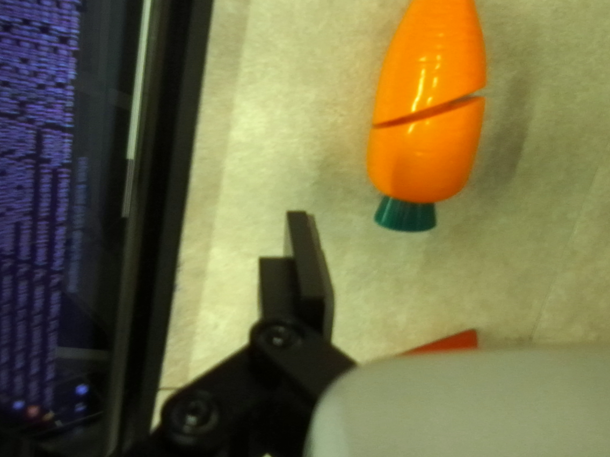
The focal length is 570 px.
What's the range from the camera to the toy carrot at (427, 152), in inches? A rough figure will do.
~7 in
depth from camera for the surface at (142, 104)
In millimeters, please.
~161 mm
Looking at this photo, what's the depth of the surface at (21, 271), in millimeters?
~184 mm
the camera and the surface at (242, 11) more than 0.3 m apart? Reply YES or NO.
NO
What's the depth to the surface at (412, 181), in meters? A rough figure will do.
~0.19 m
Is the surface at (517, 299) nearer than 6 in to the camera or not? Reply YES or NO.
NO
